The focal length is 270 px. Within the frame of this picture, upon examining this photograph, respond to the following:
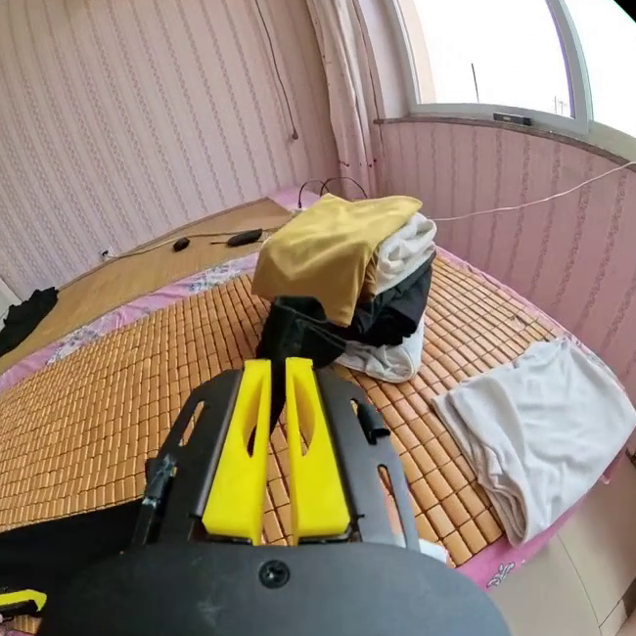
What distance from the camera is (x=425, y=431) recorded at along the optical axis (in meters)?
0.363

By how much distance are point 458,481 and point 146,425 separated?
0.536 metres

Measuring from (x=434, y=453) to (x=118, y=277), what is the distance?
4.787 feet

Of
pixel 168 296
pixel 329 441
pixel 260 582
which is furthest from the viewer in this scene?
pixel 168 296

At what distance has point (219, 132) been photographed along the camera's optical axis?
145.9 cm

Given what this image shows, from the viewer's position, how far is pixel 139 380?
535mm

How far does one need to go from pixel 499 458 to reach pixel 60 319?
5.287ft

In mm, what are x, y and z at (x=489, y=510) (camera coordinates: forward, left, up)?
(257, -229, -227)

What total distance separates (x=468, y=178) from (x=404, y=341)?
113.2cm

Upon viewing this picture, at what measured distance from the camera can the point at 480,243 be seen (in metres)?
1.234

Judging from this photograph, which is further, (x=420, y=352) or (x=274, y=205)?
(x=274, y=205)

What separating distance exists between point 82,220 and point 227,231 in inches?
41.96

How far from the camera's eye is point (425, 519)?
0.264 m

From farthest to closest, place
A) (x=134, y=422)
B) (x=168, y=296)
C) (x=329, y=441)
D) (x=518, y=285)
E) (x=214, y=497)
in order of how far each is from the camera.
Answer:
(x=518, y=285) > (x=168, y=296) > (x=134, y=422) > (x=329, y=441) > (x=214, y=497)

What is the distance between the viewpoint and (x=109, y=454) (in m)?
0.381

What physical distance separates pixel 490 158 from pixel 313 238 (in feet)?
3.525

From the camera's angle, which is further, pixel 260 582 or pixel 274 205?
pixel 274 205

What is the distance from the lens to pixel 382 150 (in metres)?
1.587

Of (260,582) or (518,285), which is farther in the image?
(518,285)

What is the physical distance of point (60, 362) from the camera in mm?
657

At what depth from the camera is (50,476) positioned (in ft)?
1.087

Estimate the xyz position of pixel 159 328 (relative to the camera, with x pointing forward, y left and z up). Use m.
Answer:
(0.692, 0.446, -0.018)

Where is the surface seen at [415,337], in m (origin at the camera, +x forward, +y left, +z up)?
(0.495, -0.180, -0.031)
